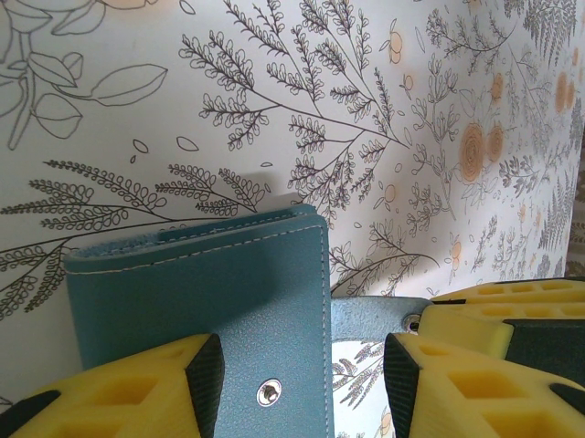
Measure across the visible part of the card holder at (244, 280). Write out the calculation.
Actual size ≈ 7.7 cm
Opposite edges: (77, 332), (330, 320)
Size in pixels = √((330 - 77)² + (332 - 320)²) = 253 px
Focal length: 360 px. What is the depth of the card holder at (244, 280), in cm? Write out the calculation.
Distance from the camera = focal length · actual size / size in pixels = 360 · 7.7 / 253 = 11.0 cm
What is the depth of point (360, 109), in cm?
15.2
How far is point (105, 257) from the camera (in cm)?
8.0
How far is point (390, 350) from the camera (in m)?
0.087
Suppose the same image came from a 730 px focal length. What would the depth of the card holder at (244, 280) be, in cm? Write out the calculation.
Distance from the camera = focal length · actual size / size in pixels = 730 · 7.7 / 253 = 22.2 cm
